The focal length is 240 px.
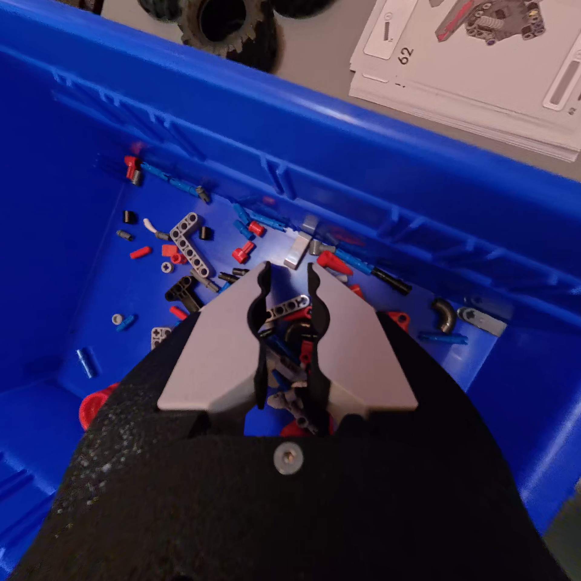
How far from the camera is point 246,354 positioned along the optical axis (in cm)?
7.8

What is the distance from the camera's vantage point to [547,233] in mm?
57

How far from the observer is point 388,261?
0.416ft

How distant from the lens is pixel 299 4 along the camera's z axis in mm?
147

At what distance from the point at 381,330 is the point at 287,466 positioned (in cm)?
5.4

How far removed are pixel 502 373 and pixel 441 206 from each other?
0.364 ft

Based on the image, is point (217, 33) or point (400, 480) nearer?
point (400, 480)

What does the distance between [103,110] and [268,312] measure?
12.7cm

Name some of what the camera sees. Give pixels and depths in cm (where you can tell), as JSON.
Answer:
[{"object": "black tyre", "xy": [226, 28]}, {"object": "instruction booklet", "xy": [471, 63], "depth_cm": 13.6}, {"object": "grey holed beam", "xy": [287, 307], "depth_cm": 15.1}]

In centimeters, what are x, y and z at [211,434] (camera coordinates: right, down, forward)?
(-2.1, 3.8, 6.4)

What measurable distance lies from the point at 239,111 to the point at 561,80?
7.10 inches

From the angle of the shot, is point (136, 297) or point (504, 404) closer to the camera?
point (504, 404)

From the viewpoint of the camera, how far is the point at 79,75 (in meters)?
0.09

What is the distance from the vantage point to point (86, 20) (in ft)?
0.21

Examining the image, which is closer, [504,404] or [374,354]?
[374,354]

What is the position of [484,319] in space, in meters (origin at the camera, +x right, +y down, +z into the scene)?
(0.106, 0.016, 0.133)

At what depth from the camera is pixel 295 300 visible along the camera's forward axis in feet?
0.49

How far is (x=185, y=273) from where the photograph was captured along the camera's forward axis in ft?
0.56
